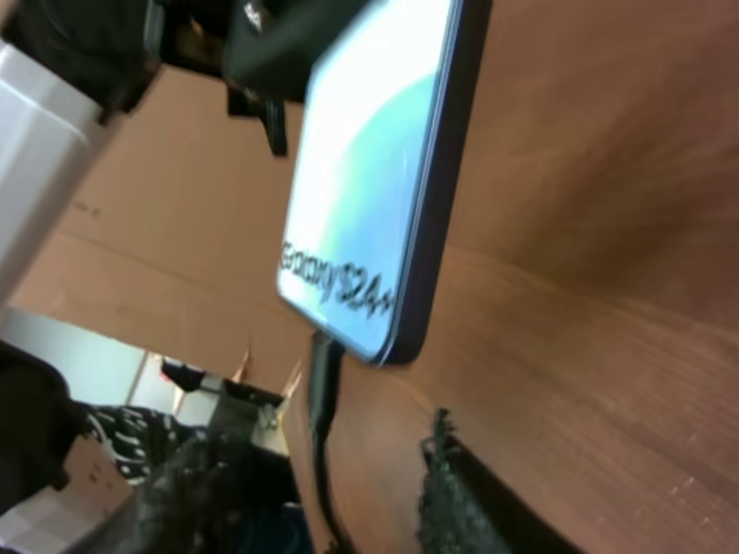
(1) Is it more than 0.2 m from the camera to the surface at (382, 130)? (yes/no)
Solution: no
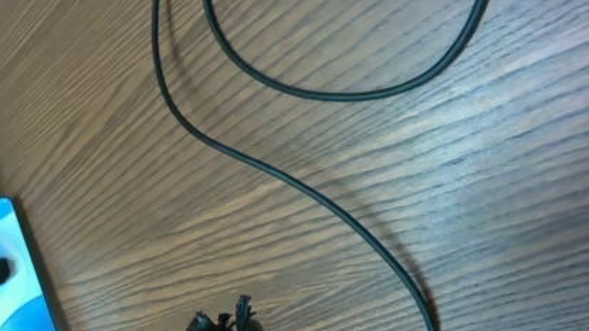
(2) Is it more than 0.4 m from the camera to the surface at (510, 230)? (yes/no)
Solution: no
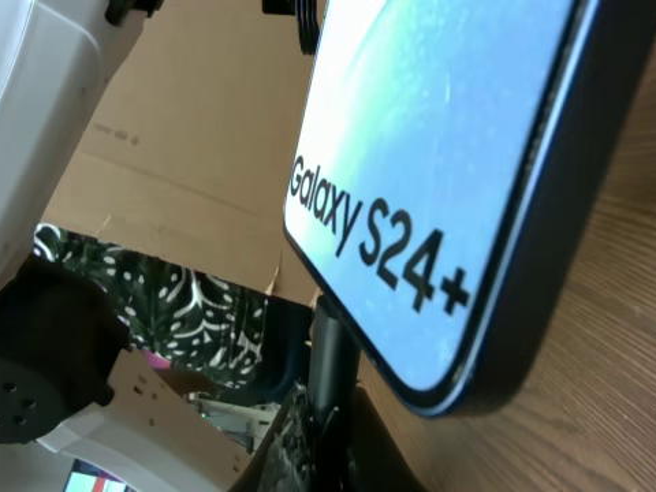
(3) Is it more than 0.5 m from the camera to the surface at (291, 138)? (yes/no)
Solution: yes
